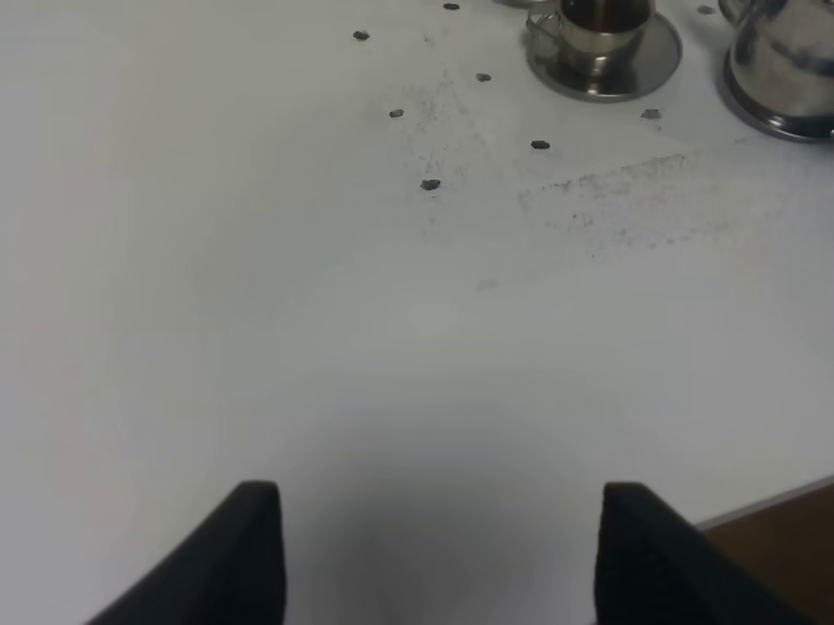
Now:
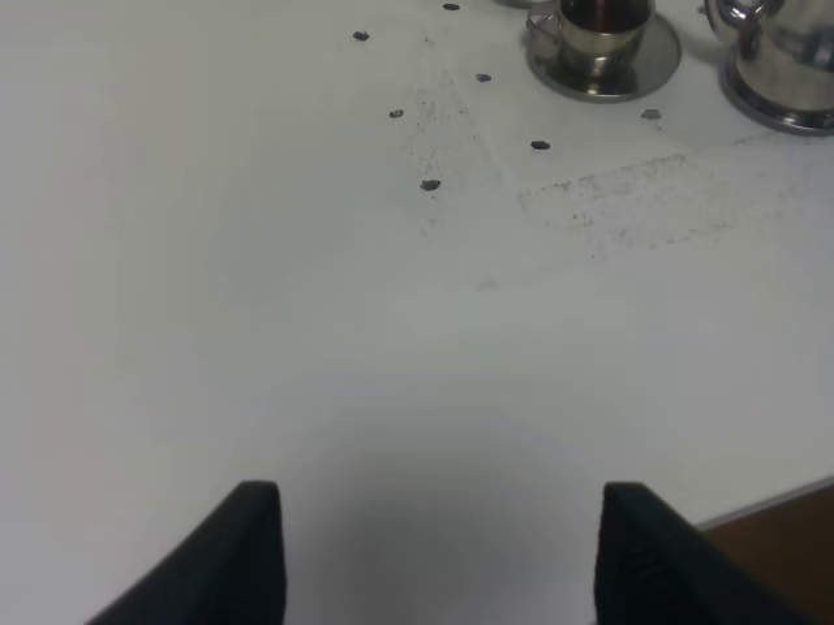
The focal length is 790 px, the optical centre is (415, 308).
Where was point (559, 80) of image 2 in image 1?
[559, 79]
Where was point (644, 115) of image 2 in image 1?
[644, 115]
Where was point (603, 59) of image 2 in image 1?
[604, 59]
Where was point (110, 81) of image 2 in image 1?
[109, 79]
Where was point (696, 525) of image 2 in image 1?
[695, 524]
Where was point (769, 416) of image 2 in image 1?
[768, 416]
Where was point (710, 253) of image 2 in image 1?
[710, 253]
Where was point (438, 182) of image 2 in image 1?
[438, 182]
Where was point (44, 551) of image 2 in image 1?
[43, 550]
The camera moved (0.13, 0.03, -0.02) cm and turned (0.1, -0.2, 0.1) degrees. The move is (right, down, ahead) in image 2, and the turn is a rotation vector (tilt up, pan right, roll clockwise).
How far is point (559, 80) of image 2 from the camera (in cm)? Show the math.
In image 1: (559, 79)
Lens distortion: small
Without the rotation = (559, 79) rotated by (-0.1, 0.2, -0.1) degrees = (561, 80)
Shift in x = 561 - 559 = 2 px, too small to triangulate
Depth by eye: about 47.8 cm
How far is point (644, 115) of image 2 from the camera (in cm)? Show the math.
In image 1: (644, 115)
Lens distortion: small
Without the rotation = (644, 115) rotated by (-0.1, 0.2, -0.1) degrees = (647, 116)
Shift in x = 647 - 644 = 3 px, too small to triangulate
Depth by eye: about 46.3 cm
